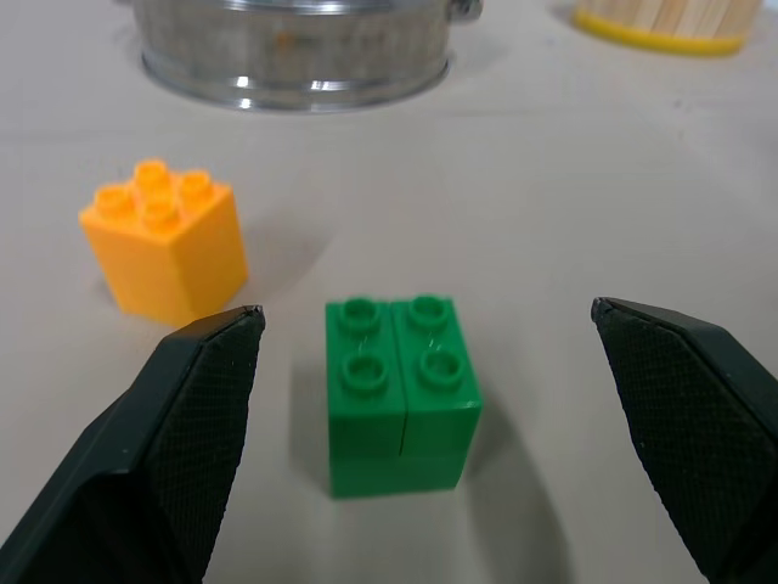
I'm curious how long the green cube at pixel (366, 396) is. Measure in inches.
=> 1.4 in.
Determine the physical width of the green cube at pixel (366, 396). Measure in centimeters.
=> The green cube at pixel (366, 396): about 1.6 cm.
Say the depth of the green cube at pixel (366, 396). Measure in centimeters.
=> The green cube at pixel (366, 396) sits about 9.9 cm away.
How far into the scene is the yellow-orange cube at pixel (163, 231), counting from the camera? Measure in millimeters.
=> The camera is 132 mm from the yellow-orange cube at pixel (163, 231).
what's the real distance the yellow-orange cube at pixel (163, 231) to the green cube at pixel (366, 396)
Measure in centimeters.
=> About 7.7 cm, straight-line.
